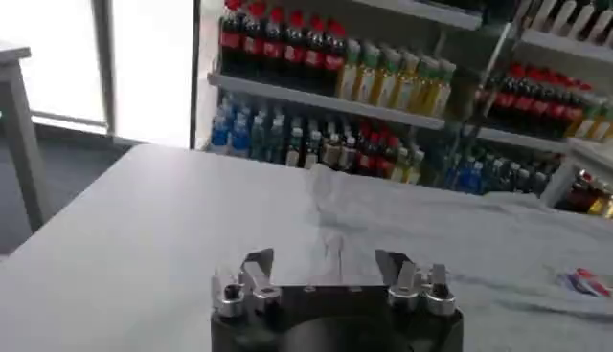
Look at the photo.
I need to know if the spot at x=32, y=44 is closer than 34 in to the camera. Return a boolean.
false
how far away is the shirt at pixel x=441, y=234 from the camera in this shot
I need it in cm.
I'd say 38.0 cm.
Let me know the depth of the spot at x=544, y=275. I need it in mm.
It's 351 mm away.
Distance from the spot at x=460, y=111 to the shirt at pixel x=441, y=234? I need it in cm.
Close to 90.4 cm.
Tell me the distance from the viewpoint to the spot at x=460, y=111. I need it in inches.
Estimated at 44.6 in.
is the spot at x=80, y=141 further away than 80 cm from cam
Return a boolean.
true
